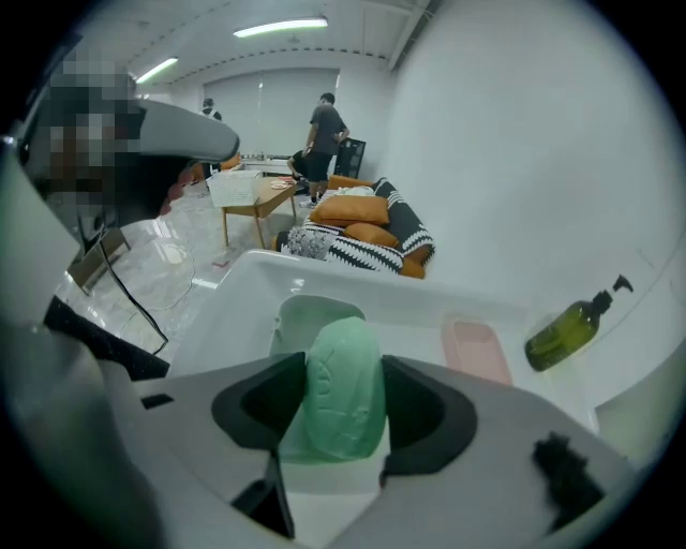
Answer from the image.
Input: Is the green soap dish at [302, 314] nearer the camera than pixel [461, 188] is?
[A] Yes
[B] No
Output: [A]
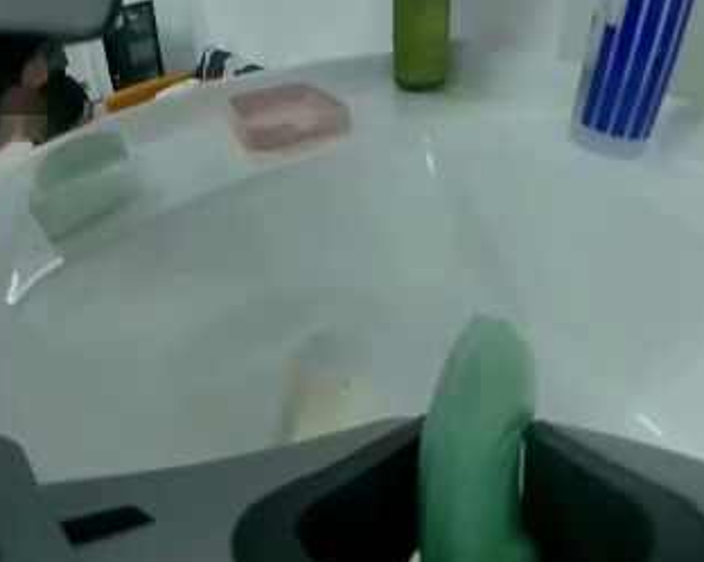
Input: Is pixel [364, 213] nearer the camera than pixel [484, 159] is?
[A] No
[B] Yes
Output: [A]
